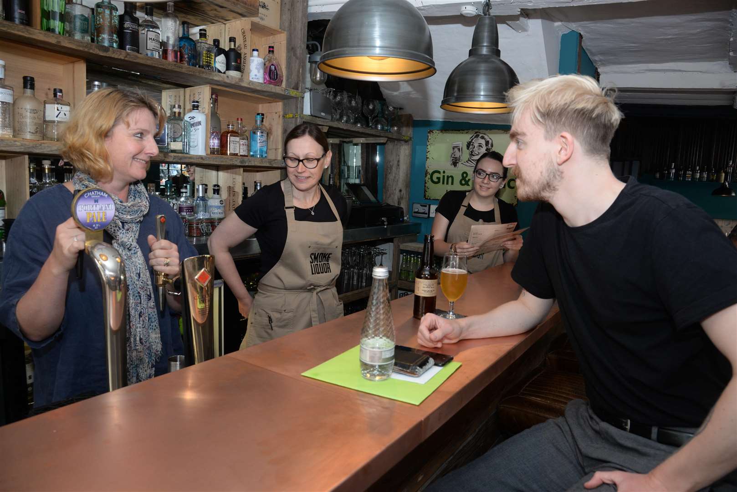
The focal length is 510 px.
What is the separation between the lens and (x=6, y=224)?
2512mm

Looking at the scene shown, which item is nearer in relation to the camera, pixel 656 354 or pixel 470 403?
pixel 656 354

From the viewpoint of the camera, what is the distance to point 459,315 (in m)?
1.91

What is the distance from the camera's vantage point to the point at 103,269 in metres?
1.09

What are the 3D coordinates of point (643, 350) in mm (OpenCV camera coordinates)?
(715, 271, 1336)

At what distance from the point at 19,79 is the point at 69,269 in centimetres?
179

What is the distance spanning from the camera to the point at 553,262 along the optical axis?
1.59 meters

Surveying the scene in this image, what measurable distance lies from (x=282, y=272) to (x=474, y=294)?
0.95m

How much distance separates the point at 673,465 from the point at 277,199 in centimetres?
199

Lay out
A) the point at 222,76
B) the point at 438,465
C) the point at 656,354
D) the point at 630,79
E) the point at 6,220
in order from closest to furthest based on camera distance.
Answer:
1. the point at 656,354
2. the point at 438,465
3. the point at 6,220
4. the point at 222,76
5. the point at 630,79

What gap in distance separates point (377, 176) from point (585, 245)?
466 centimetres

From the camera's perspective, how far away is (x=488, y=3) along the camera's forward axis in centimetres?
265

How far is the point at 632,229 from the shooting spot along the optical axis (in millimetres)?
1323

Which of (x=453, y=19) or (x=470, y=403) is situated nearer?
(x=470, y=403)

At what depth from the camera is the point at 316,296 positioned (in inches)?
103

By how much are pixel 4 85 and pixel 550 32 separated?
3698mm

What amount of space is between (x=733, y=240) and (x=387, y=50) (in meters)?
1.79

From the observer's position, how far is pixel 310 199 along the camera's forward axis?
2.70m

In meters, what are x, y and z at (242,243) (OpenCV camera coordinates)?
(-0.80, -0.02, 3.25)

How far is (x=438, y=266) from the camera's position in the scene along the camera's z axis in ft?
16.3

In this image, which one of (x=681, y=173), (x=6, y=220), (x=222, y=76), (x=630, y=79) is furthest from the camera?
(x=681, y=173)

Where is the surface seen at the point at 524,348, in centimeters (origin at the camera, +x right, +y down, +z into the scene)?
(53, 35, 175)

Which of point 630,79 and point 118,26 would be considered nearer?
point 118,26
